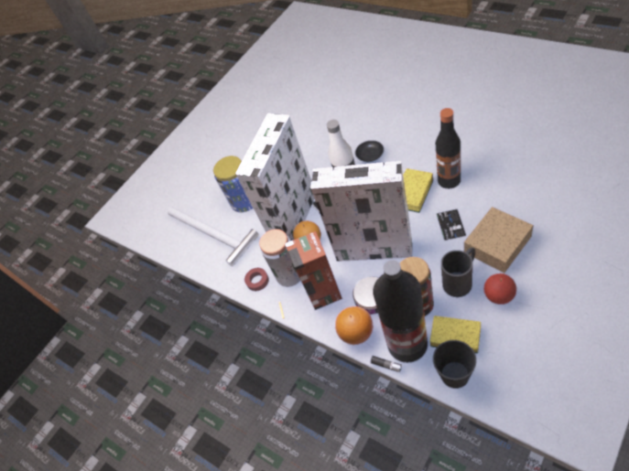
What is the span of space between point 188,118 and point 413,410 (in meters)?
1.188

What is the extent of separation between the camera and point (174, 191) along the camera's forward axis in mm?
1609

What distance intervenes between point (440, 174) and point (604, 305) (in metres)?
0.479

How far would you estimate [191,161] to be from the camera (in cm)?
167.0

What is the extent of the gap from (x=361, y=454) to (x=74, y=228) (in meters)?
1.679

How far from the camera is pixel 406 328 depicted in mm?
1012

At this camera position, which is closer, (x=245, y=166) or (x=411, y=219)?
(x=245, y=166)

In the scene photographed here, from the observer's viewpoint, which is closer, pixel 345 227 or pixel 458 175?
pixel 345 227

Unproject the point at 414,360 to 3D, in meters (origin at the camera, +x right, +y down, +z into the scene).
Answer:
(0.211, 0.265, 1.134)

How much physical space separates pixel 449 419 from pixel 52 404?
1.418 meters

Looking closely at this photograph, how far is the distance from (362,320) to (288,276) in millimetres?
227

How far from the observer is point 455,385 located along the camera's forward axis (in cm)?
105.7

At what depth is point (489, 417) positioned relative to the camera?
1.038 metres

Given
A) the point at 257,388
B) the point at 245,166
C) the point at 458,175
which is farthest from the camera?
the point at 257,388

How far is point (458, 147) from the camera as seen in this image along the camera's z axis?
1.279m

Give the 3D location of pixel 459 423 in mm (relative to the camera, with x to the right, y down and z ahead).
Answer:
(440, 573, 1627)

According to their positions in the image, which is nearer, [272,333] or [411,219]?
[411,219]

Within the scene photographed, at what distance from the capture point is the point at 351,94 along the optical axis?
1.685 metres

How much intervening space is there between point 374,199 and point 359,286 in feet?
0.727

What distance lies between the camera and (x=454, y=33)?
174.7 centimetres

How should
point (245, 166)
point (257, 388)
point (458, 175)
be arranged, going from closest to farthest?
point (245, 166)
point (458, 175)
point (257, 388)

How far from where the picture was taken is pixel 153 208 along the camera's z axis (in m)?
1.588

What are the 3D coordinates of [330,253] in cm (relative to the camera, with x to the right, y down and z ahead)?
(4.1, 4.6, 135.0)
